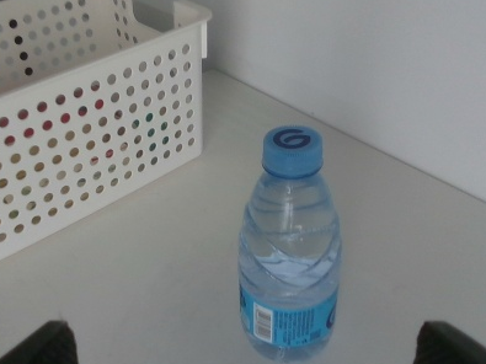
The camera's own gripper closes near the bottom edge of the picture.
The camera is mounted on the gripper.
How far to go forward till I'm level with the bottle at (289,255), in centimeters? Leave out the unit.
18.2

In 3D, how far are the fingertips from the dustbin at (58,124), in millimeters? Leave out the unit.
361

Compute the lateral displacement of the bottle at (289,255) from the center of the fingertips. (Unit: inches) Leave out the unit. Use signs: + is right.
1.3

